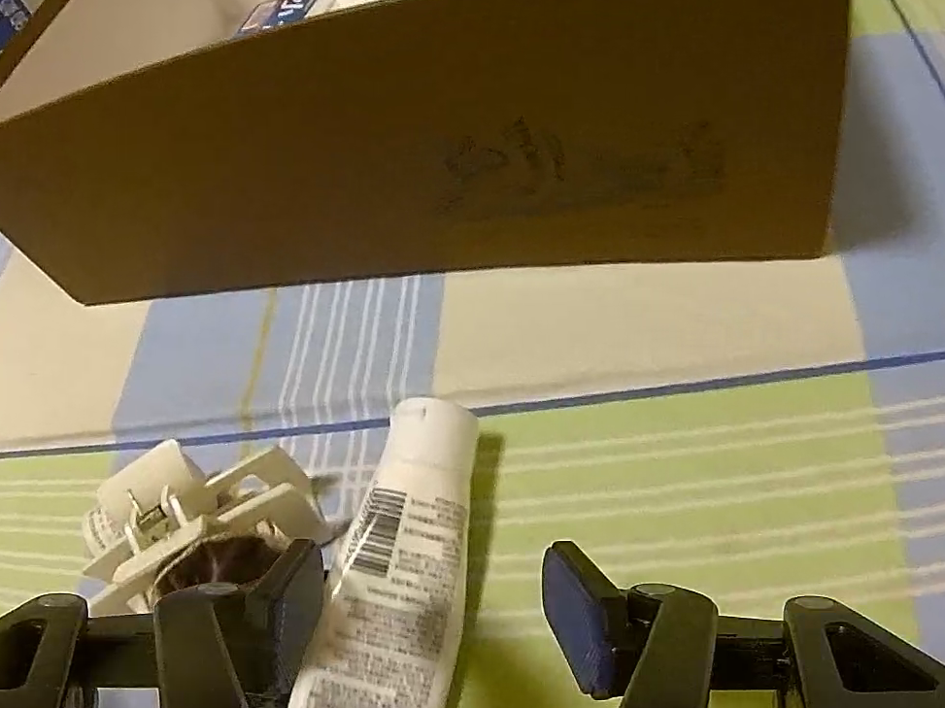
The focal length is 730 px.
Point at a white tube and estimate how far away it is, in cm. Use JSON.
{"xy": [375, 678], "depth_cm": 19.2}
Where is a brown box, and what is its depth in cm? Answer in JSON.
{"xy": [645, 99], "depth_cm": 18.4}
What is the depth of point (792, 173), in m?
0.20
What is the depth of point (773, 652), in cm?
8.2
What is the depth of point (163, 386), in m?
0.30
